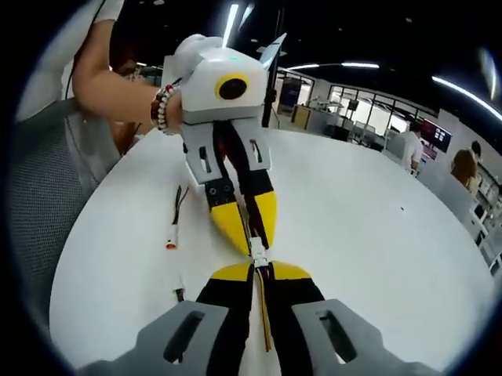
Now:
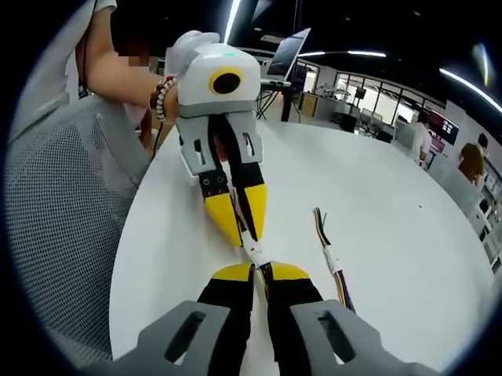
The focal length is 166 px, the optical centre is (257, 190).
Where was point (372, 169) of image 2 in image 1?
[347, 171]
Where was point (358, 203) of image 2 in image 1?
[316, 202]
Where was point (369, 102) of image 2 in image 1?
[362, 114]
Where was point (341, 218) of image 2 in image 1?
[287, 216]
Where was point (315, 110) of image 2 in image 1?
[308, 123]
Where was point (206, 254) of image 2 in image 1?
[132, 235]
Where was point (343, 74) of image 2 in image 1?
[337, 86]
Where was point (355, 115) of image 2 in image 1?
[348, 127]
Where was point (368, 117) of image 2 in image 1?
[361, 130]
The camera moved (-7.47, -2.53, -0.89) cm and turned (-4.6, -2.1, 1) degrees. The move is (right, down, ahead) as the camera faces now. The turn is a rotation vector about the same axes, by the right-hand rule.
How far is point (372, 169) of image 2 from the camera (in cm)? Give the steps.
Same point in image 1: (347, 171)
Lens distortion: too large to triangulate
Estimated depth ≈ 37.8 cm
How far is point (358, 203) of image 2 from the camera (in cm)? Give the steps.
Same point in image 1: (316, 202)
Lens distortion: too large to triangulate
Estimated depth ≈ 24.8 cm
